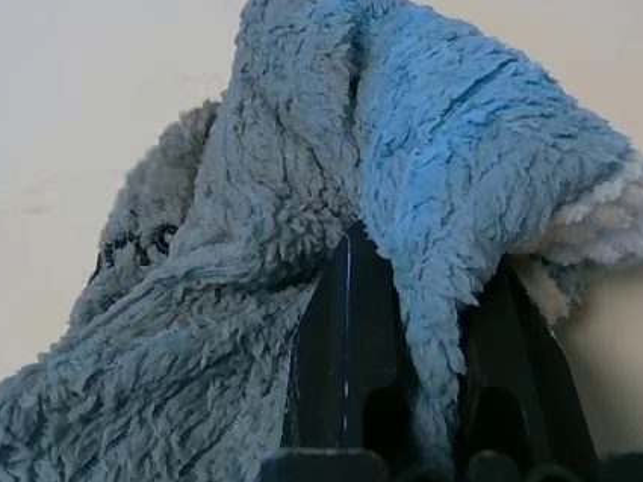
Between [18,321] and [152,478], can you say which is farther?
[18,321]

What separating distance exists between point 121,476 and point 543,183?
0.297 ft

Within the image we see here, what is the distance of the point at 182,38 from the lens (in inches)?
7.71

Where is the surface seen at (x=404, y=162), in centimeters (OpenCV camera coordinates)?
(1.4, -1.4, 10.1)

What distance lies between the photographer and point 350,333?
85mm

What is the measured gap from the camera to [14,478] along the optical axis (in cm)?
11.3

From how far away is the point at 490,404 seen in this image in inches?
3.08

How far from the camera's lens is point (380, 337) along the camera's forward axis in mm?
84

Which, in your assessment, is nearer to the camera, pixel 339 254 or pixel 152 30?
pixel 339 254

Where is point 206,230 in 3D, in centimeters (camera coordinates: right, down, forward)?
(-2.4, -0.2, 13.0)

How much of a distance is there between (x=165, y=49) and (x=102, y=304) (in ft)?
0.323

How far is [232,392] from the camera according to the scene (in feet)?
0.385

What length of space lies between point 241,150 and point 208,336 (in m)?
0.041

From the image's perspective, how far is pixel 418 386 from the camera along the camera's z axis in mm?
85

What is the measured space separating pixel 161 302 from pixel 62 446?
3.0 centimetres

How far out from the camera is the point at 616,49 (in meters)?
0.139

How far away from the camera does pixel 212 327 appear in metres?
0.119

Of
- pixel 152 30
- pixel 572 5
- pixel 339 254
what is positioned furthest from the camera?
pixel 152 30

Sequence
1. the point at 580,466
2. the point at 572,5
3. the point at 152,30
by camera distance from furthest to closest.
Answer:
1. the point at 152,30
2. the point at 572,5
3. the point at 580,466

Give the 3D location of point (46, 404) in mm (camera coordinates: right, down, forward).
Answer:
(-49, 29, 112)

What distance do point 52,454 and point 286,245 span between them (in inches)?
2.21

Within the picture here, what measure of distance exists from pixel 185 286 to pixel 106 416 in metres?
0.027
